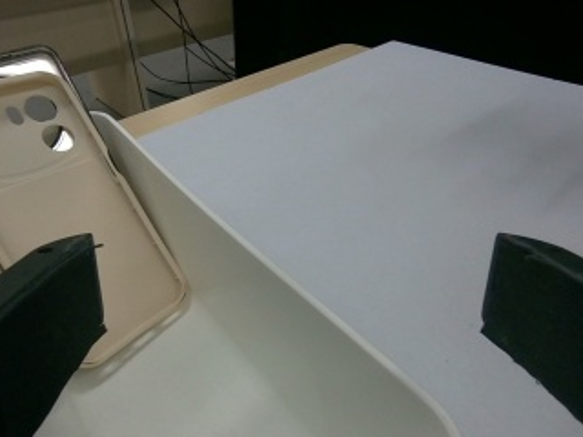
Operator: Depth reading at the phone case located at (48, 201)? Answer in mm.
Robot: 219 mm
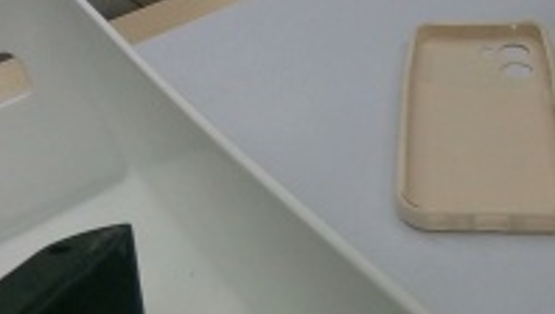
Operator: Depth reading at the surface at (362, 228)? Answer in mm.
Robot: 263 mm
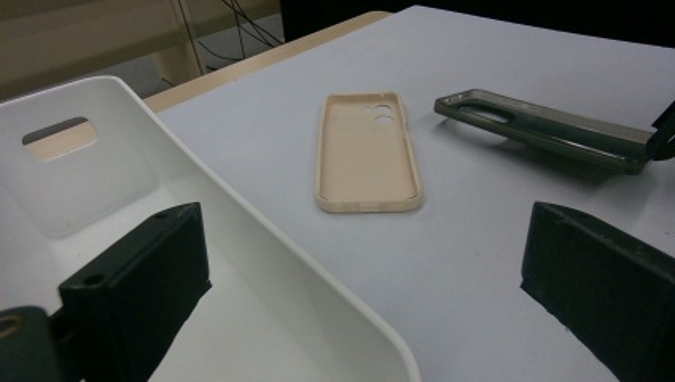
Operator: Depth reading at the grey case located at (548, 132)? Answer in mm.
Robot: 280 mm
